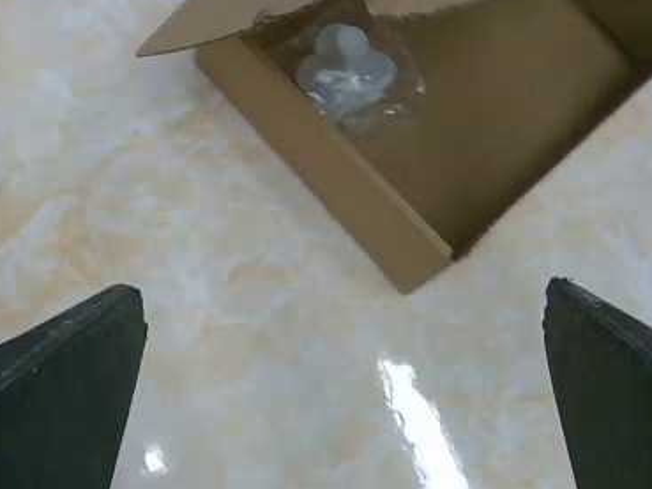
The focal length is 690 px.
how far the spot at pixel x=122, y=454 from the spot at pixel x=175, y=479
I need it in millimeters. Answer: 27 millimeters
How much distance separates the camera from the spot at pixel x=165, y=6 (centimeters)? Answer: 40.1 centimeters
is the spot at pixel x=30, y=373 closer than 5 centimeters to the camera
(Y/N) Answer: N
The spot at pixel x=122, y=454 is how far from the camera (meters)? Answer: 0.319 meters
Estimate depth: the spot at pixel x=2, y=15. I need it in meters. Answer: 0.376 meters
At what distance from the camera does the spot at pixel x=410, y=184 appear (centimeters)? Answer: 39.7 centimeters
